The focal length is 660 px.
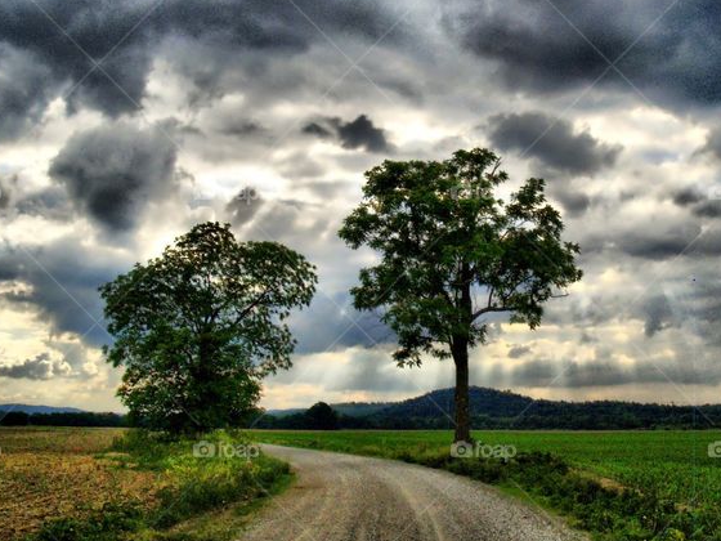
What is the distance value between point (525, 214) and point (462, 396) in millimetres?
10936

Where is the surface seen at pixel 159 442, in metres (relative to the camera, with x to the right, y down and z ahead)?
(-8.34, 7.34, 29.62)

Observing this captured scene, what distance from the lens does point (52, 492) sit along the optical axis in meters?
20.2

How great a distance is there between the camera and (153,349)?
2660cm

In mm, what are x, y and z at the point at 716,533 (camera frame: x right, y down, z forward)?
(7628, 5675, 13169)

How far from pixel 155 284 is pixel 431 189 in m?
15.0

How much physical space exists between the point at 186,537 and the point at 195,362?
1235cm

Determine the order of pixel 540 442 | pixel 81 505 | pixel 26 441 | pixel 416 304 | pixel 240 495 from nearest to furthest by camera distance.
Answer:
pixel 81 505 < pixel 240 495 < pixel 416 304 < pixel 26 441 < pixel 540 442

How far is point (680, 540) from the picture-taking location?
13.0 metres

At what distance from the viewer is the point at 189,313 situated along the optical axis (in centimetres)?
2964

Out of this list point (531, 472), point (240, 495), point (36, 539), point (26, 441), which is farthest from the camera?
point (26, 441)

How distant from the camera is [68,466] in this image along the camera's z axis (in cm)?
2786

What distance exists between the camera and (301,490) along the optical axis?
23.4 m

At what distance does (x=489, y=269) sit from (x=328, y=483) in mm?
15471

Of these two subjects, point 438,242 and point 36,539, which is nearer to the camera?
point 36,539

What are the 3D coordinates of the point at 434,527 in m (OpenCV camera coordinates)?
(1.86, 6.30, 16.02)

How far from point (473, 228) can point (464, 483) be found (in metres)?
14.8

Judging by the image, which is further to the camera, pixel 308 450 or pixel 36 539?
pixel 308 450

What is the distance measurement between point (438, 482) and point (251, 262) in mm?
13103

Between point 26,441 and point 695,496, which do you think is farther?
point 26,441

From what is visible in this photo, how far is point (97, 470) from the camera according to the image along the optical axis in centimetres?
2644

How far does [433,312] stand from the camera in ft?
112

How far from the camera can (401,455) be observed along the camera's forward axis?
1554 inches
